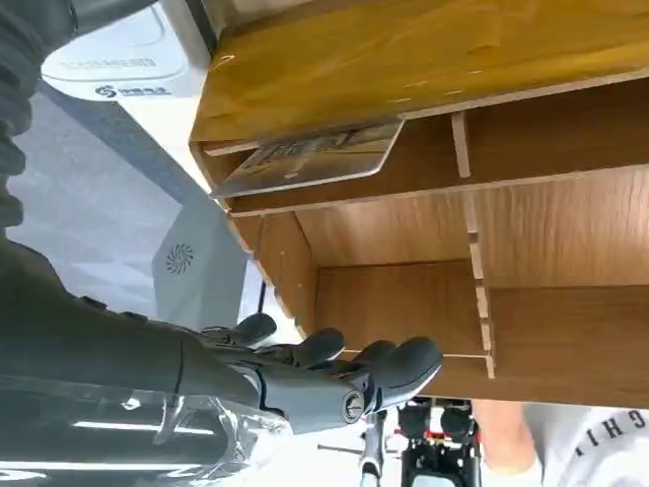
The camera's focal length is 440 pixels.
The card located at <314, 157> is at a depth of 13.7cm.
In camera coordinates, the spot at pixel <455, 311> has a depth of 23.3cm.
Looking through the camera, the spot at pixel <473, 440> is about 187.0cm away.
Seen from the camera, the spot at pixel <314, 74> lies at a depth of 16.3cm.
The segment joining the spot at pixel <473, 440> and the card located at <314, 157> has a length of 204.0cm.
